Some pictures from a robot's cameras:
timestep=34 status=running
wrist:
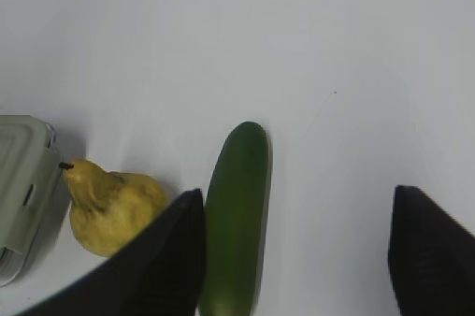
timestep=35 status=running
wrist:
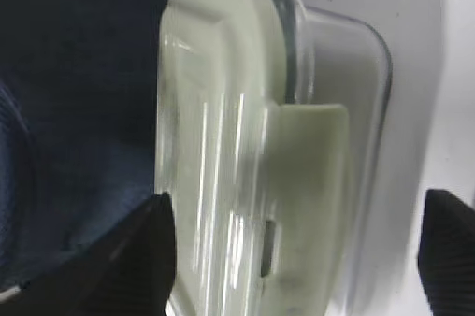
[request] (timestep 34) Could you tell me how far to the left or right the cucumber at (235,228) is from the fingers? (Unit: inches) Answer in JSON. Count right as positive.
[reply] {"right_in": -1.7}
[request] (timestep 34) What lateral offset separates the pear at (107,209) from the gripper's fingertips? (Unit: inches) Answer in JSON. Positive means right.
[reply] {"right_in": -5.3}
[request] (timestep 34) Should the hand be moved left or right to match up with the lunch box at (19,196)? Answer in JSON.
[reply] {"answer": "left"}
